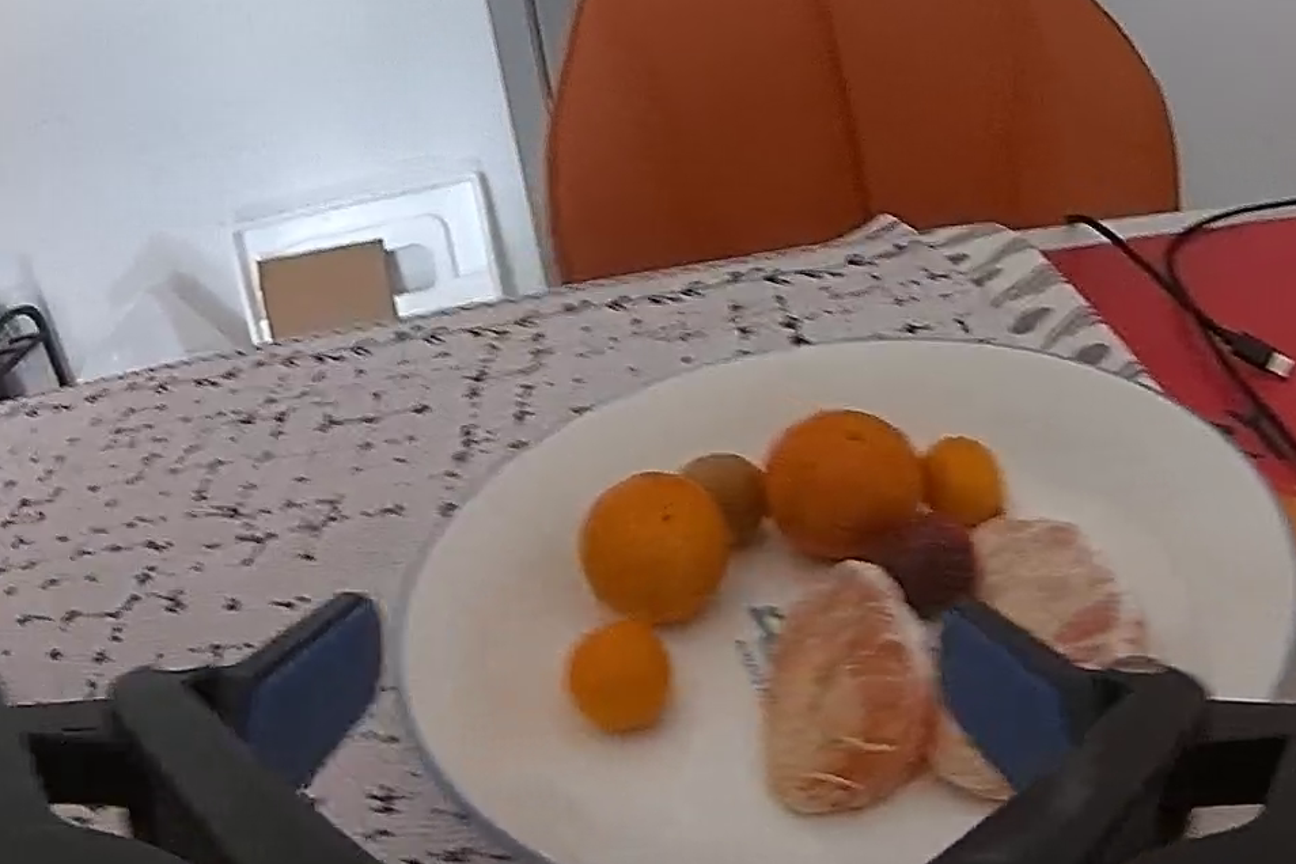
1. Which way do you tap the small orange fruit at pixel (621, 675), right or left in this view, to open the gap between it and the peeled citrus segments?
Left.
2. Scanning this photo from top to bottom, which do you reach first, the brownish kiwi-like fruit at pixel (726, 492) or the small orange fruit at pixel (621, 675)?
The brownish kiwi-like fruit.
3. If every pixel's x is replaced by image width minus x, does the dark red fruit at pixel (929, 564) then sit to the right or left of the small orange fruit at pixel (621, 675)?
Left.
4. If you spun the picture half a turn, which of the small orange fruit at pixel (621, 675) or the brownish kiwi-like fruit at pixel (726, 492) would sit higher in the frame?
The small orange fruit.
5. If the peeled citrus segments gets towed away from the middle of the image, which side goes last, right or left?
Left.
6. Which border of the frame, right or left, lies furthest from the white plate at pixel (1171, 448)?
Left.
